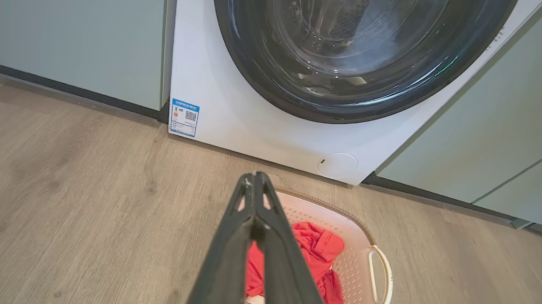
Query: Which is nearer to the camera, would you say: the surface at (292, 162) or the surface at (125, 261)?
Result: the surface at (125, 261)
Query: What is the distance between the surface at (465, 197) and the surface at (125, 261), measured point to point? A rough figure will do. Spell it out.
Result: one thousand thirty-six millimetres
Query: Is the surface at (118, 166) farther from the camera than the surface at (215, 58)? True or false?
Result: true
Query: depth from camera for the surface at (465, 197)
A rough figure will do. Spell it out.
Result: eight hundred thirty-five millimetres
